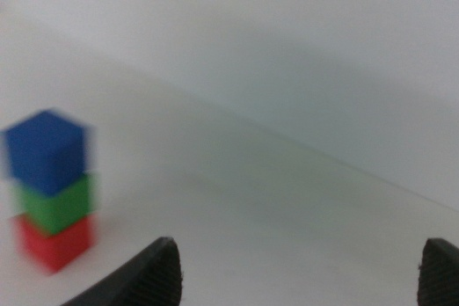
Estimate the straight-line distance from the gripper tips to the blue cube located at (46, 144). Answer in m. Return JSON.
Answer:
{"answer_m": 0.307}
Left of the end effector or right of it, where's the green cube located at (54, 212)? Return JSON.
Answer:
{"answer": "left"}
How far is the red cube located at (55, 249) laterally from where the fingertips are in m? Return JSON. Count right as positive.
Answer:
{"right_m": -0.230}
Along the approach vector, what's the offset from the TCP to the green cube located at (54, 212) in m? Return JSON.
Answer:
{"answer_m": 0.230}
